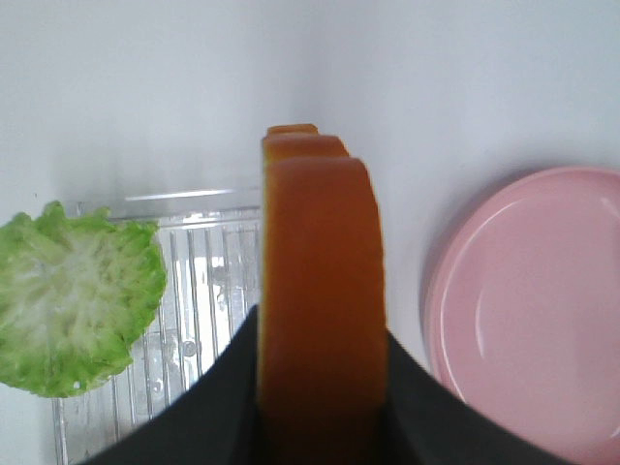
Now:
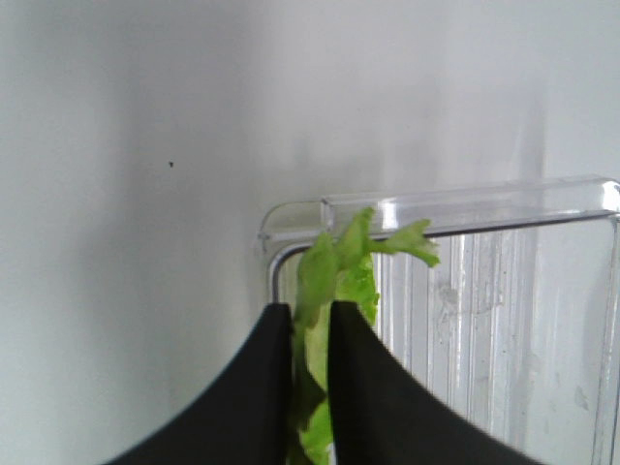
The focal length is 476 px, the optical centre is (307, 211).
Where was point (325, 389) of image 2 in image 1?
moved
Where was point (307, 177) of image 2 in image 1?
[118, 199]
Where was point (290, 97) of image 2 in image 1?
[105, 154]
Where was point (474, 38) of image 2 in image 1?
[227, 111]
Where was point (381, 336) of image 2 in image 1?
[176, 302]
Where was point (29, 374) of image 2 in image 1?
out of view
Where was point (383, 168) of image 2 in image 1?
[169, 192]
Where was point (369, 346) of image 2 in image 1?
on the gripper
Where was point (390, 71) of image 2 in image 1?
[170, 135]
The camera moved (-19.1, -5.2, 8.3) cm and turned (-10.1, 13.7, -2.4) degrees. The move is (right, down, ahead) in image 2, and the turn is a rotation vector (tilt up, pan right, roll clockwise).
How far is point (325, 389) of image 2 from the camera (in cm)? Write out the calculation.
In image 1: it moved, so can't triangulate
Depth ≈ 11.2 cm
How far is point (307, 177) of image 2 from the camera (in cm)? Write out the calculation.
In image 1: (118, 199)
Lens distortion: small
Without the rotation = (118, 199) rotated by (10.1, -13.7, 2.4) degrees = (-35, 94)
Disparity in x = -35 − 307 = -342 px
Pixels from centre = -35 − 307 = -342 px
Depth = (focal length × move right − pixels from centre × move ahead) ÷ disparity = (476 × (-19.1) − (-342) × 8.3) ÷ (-342) = (-9091.6 − (-2838.6)) ÷ (-342) = -6253 ÷ (-342) = 18.3 cm
